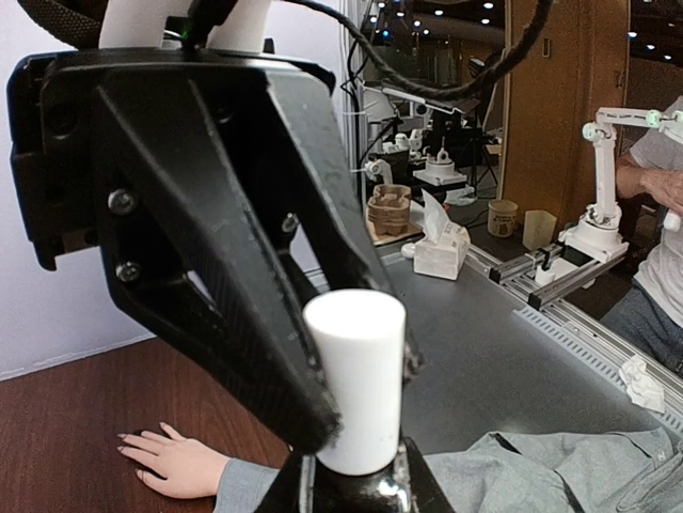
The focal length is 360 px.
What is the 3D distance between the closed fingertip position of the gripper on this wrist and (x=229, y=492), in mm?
321

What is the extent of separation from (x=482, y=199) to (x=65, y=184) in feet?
12.331

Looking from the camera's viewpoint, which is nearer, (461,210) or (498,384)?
(498,384)

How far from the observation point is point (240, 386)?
0.203 feet

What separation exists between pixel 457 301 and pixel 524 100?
2479 millimetres

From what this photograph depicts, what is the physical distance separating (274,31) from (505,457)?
707mm

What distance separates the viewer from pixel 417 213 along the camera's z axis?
41.58 inches

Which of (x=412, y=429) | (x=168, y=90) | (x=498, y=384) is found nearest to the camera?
(x=168, y=90)

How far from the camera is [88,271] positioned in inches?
21.28

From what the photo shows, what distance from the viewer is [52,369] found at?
51.5 cm

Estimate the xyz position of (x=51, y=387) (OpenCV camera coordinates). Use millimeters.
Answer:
(-548, 219, 475)

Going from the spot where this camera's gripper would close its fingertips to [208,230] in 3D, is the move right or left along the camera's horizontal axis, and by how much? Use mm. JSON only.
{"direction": "left", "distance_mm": 23}

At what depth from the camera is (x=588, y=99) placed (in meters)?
1.930

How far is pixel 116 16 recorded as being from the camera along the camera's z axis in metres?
0.069

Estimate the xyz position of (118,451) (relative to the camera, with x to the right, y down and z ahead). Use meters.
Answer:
(-0.325, 0.257, 0.386)

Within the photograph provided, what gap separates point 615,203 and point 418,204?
1.947 feet

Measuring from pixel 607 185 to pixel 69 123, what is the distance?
95.1 centimetres

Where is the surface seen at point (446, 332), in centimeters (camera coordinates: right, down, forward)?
(16.2, 11.1, 59.0)

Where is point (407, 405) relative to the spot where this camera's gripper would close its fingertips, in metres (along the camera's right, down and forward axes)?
(0.076, 0.136, 0.371)

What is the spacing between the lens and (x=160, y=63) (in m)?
0.064

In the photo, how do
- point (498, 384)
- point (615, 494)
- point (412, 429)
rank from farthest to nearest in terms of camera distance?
1. point (498, 384)
2. point (412, 429)
3. point (615, 494)

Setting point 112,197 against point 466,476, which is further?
point 466,476

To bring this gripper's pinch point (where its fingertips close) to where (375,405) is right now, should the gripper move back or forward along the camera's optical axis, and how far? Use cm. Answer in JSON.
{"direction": "back", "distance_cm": 4.2}

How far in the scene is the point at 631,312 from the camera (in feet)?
2.319

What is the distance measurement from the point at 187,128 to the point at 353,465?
6.9 centimetres

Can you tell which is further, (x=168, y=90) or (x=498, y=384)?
(x=498, y=384)

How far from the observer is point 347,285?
0.238 feet
